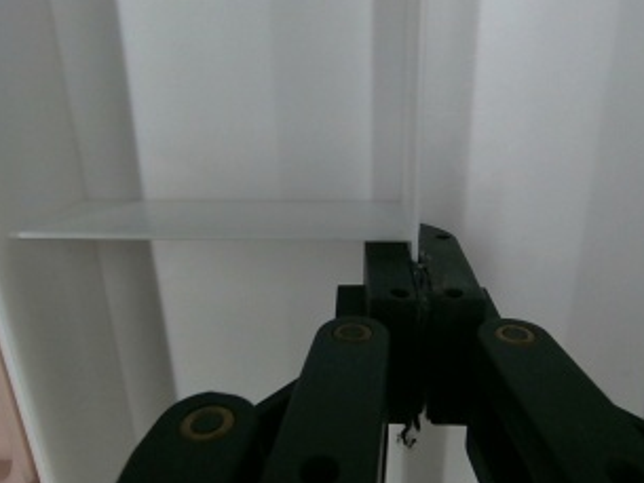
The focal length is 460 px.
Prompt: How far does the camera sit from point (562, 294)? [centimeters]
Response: ~14.9 cm

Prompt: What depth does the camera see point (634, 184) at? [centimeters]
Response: ~13.5 cm

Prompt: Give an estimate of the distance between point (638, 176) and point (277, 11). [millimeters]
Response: ~122 mm

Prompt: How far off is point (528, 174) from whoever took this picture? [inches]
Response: ~5.5 in

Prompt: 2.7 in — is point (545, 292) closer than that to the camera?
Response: no

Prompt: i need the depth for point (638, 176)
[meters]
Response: ~0.134 m

